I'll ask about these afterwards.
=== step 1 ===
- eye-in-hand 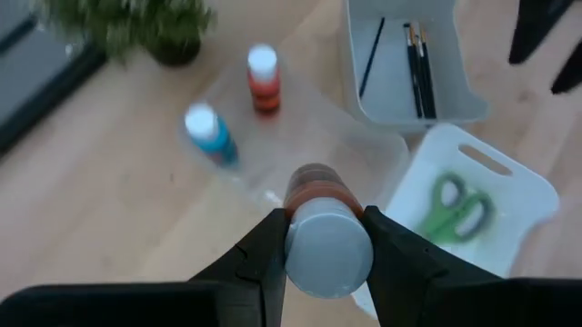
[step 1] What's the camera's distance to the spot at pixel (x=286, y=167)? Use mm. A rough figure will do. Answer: Approx. 354 millimeters.
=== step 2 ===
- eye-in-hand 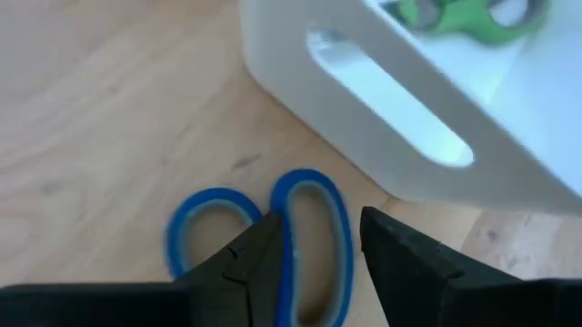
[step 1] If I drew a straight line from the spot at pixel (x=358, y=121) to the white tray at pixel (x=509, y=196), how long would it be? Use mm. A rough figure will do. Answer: Approx. 183 millimeters.
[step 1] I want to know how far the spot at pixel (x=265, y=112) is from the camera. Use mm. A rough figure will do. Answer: Approx. 350 millimeters.
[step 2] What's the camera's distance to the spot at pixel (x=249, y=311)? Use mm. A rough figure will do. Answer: Approx. 60 millimeters.
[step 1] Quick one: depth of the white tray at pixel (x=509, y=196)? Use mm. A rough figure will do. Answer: Approx. 315 millimeters.
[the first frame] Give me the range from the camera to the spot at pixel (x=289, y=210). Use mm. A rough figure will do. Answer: Approx. 104 millimeters.
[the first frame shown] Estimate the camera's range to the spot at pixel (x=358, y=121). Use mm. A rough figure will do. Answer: Approx. 319 millimeters.
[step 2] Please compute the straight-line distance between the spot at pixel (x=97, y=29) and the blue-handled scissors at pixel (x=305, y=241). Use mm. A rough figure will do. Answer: Approx. 125 millimeters.
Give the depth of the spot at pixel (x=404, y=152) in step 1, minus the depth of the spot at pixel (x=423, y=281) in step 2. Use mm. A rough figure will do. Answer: 222 millimeters.
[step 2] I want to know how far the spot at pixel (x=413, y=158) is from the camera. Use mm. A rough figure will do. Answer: Approx. 102 millimeters.
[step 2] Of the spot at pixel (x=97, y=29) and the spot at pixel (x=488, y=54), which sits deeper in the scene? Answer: The spot at pixel (x=488, y=54).
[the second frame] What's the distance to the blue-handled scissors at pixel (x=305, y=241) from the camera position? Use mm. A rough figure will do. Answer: Approx. 130 millimeters.
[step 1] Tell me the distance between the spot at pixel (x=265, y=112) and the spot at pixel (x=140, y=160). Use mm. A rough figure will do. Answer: Approx. 157 millimeters.
